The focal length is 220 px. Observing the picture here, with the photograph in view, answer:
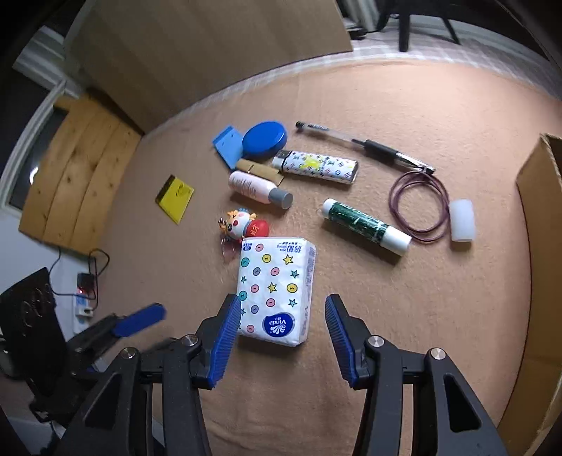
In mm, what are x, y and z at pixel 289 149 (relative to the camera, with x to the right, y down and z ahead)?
(7, -97, 212)

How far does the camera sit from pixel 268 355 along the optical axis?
0.163 metres

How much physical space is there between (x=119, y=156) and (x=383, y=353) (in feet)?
2.227

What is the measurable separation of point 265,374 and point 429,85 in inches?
13.74

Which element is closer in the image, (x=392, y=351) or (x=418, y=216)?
(x=392, y=351)

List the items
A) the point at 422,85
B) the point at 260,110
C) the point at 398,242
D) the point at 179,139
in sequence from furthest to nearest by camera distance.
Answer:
the point at 179,139
the point at 260,110
the point at 422,85
the point at 398,242

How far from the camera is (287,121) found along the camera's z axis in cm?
22.6

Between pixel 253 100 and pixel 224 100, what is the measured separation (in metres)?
0.077

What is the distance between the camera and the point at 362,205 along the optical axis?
0.537 ft

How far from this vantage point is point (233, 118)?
27.8 centimetres

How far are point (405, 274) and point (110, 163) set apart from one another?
0.671 metres

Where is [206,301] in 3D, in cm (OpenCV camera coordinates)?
(-7.7, 6.0, 20.6)

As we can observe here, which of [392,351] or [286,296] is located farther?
[286,296]

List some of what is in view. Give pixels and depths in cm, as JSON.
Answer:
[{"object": "tissue pack", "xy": [276, 291], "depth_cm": 14.3}]

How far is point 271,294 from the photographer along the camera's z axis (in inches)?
5.66

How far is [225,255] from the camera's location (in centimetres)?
20.9

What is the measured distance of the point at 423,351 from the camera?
113 millimetres

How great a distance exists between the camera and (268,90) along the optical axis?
265 millimetres
